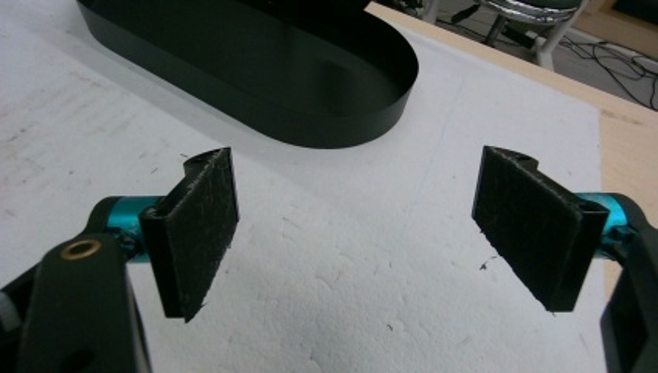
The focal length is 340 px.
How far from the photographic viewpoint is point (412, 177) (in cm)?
22.6

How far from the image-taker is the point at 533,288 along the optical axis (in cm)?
8.6

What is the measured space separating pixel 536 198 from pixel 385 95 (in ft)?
0.675

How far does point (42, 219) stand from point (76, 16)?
20.7cm

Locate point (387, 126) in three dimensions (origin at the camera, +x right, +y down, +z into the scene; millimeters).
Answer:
(42, -42, 241)

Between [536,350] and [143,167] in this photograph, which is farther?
[143,167]

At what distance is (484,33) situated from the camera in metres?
1.795

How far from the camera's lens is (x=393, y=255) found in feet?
0.621

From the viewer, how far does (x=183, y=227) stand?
0.250 feet

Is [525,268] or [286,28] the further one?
[286,28]

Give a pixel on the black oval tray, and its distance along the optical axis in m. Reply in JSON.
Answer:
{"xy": [311, 94], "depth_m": 0.263}

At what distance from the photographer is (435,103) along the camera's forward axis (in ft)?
0.924

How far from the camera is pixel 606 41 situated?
1.954 m

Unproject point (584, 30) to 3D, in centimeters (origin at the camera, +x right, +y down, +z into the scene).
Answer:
(151.0, -91.9, 197.7)

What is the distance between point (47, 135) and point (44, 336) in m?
0.212

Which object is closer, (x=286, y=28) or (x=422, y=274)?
(x=422, y=274)

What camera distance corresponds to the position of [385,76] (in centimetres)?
28.9

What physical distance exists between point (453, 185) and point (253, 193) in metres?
0.132
